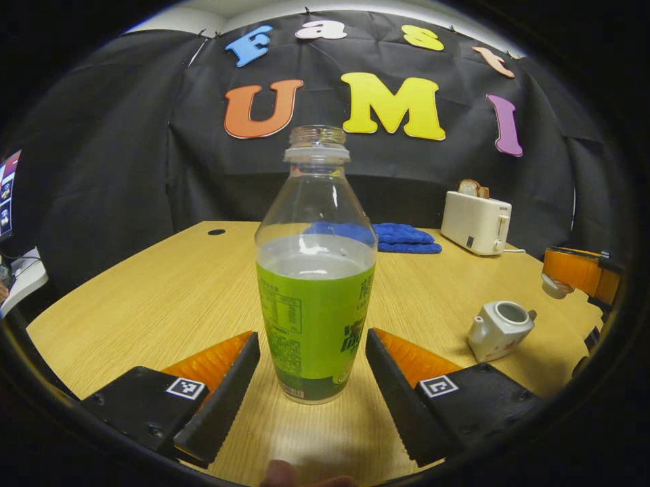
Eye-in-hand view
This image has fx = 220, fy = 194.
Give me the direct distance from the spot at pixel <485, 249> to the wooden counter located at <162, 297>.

67.3 centimetres

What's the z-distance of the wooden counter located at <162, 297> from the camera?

24.3 centimetres

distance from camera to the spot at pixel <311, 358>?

10.8 centimetres

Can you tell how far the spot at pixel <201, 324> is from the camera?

20.8 centimetres

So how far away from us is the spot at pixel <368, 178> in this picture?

63.7 centimetres

